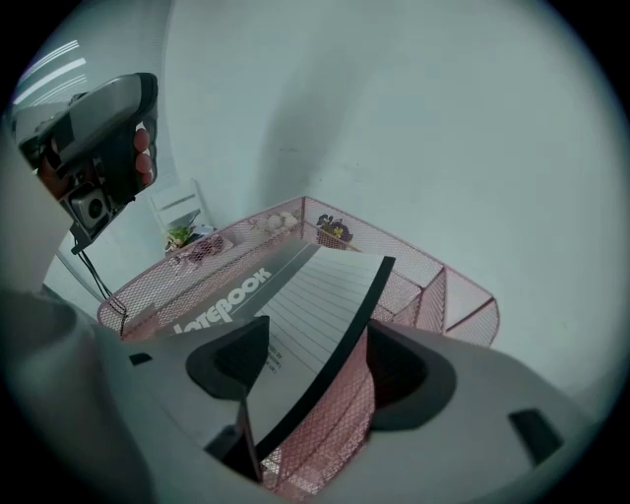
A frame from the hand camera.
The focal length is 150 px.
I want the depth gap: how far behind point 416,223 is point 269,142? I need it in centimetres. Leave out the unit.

10.5

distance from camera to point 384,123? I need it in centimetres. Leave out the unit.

27.1

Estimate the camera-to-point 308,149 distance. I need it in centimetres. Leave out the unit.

40.7

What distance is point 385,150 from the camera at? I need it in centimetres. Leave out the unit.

30.6

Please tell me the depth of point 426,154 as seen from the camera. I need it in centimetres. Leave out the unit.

25.7

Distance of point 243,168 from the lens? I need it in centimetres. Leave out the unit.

58.4

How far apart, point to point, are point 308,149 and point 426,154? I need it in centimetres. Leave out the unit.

32.6

